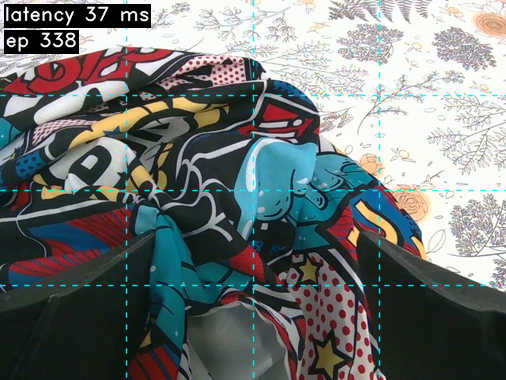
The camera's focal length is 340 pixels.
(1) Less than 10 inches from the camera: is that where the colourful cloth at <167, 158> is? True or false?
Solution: True.
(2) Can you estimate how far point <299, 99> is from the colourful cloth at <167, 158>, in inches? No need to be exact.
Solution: ~3 inches.
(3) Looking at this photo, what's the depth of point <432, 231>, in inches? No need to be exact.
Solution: ~9 inches.
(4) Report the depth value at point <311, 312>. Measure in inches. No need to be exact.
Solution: ~6 inches.
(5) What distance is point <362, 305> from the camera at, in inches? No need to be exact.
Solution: ~6 inches.
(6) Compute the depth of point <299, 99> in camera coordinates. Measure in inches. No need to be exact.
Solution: ~8 inches.
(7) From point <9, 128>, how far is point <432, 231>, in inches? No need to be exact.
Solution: ~11 inches.
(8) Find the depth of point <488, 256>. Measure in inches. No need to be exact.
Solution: ~8 inches.
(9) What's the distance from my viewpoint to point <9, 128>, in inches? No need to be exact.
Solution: ~8 inches.
